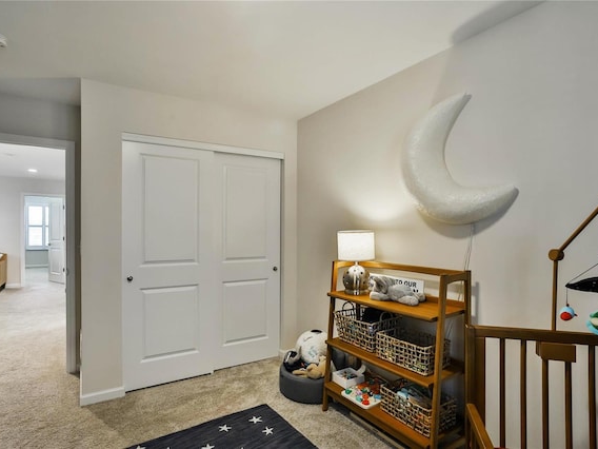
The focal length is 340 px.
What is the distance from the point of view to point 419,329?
2280mm

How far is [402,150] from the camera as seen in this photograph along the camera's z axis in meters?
2.16

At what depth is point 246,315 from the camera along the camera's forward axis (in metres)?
3.27

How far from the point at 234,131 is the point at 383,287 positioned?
6.36 feet

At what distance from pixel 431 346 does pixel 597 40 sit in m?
1.65

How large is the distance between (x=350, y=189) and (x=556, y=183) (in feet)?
4.73

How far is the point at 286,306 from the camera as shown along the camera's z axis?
3434 mm

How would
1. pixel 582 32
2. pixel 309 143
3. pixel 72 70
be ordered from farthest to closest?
1. pixel 309 143
2. pixel 72 70
3. pixel 582 32

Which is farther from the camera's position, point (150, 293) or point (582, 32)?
point (150, 293)

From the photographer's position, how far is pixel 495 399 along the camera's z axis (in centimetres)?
189

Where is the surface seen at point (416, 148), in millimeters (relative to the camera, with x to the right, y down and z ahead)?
(704, -458, 2072)

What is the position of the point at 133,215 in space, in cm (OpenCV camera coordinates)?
(-132, -7, 272)

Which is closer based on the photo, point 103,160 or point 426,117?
point 426,117

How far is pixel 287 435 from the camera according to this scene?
83.8 inches

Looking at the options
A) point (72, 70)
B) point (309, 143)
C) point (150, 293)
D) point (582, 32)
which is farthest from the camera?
point (309, 143)

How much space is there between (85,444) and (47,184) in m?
7.37

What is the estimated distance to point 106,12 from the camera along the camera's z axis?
1.73 m

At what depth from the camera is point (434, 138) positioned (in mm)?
2048

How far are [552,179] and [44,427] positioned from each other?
129 inches

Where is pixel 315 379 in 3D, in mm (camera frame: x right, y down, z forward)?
(120, 1149, 2543)

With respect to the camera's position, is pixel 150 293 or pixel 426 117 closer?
pixel 426 117

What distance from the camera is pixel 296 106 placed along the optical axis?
10.1 feet

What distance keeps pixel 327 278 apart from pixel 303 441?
1292mm
